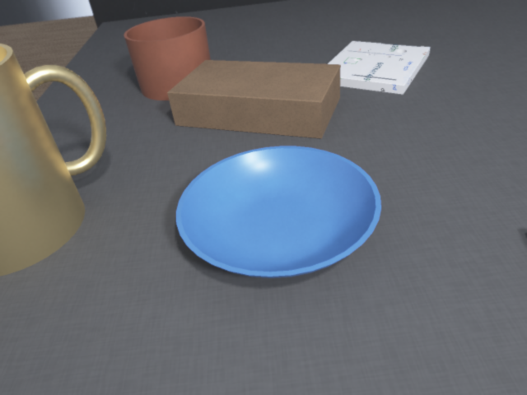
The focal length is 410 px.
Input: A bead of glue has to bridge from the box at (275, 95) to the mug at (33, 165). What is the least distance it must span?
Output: 0.089 m.
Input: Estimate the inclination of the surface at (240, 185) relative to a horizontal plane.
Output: 35°.
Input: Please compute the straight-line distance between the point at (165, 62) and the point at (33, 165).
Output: 0.211 m.
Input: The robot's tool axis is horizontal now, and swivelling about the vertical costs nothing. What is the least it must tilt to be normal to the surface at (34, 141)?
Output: 0°.
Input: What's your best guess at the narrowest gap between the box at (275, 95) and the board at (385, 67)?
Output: 0.028 m.
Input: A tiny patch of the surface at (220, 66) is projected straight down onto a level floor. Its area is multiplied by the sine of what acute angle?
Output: 90°.
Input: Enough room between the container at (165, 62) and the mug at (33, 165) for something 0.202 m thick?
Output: Nope.
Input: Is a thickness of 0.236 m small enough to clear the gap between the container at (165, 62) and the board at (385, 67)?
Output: Nope.
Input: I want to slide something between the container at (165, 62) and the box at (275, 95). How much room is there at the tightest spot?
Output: 0.006 m.
